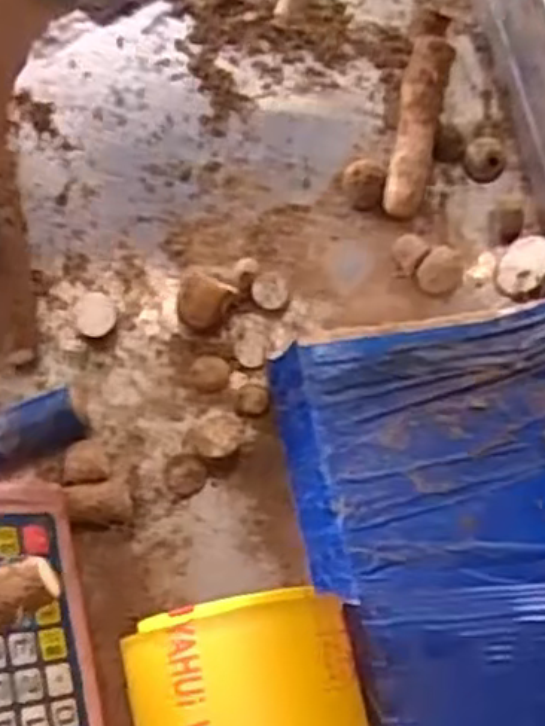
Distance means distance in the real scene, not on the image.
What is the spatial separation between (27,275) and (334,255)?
6.75 inches

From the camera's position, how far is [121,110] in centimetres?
58.5

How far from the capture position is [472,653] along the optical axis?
0.45 meters

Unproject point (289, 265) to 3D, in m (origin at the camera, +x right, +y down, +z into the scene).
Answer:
(0.009, -0.054, 0.559)

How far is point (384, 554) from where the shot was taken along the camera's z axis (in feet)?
1.51

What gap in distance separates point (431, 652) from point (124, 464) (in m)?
0.19

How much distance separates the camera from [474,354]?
495mm

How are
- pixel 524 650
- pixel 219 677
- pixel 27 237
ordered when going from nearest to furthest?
pixel 219 677
pixel 524 650
pixel 27 237

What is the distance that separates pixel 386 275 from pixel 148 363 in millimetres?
142

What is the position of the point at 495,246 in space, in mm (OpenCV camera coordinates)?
(127, -66, 574)

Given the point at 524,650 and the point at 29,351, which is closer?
the point at 524,650

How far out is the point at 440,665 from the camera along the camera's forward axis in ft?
1.47

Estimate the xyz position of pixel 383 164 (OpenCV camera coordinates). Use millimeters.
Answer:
(64, -114, 582)

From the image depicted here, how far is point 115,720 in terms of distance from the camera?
1.588 ft

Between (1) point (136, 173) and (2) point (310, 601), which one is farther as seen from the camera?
(1) point (136, 173)

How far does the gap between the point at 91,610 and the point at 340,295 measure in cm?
22.1

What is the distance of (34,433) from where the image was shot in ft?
1.66

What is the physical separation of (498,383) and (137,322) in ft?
0.65

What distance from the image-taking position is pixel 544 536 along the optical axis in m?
0.47

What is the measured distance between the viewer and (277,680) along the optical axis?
1.321 feet

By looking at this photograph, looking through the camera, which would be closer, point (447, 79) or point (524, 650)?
point (524, 650)

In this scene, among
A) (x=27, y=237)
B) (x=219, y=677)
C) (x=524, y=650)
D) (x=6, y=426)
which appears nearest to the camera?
(x=219, y=677)

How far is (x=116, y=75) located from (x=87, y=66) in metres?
0.02
